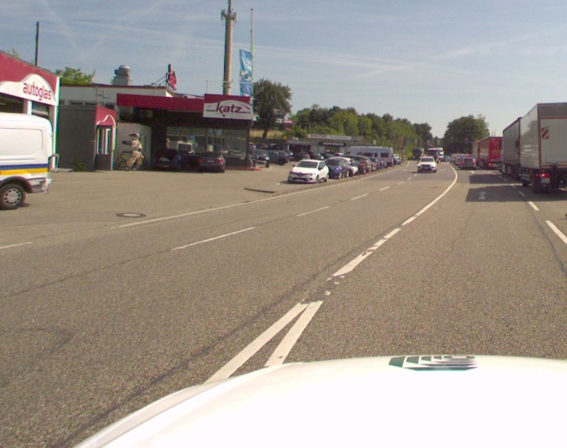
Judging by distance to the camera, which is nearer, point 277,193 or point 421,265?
point 421,265

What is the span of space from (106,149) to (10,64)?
30.6ft

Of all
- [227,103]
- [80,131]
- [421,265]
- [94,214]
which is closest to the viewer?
[421,265]

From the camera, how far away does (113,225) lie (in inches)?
599

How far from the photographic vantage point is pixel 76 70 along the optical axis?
72523 millimetres

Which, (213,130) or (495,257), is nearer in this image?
(495,257)

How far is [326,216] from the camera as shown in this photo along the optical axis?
14989mm

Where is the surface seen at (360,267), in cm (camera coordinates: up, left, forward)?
(-61, -113, 756)

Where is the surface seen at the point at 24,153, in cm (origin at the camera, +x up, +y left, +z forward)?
(198, 660, 1634)

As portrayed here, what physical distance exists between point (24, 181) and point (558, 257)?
14293 mm

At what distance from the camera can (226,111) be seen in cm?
3595

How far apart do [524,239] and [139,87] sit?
117ft

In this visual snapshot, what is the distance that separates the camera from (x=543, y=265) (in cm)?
690

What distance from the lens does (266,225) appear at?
43.8 ft

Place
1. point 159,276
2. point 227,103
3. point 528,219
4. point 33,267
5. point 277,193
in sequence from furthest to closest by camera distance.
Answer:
point 227,103
point 277,193
point 528,219
point 33,267
point 159,276

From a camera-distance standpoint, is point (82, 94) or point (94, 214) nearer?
point (94, 214)

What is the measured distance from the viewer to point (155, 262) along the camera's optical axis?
9.16 meters

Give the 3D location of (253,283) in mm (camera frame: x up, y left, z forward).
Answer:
(-722, 295, 7084)

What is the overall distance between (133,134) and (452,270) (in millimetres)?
31337

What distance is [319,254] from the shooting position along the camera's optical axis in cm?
884

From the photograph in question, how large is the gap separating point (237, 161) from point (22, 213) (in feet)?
86.5

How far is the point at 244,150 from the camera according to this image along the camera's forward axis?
41862mm

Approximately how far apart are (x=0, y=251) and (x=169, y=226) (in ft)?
12.3
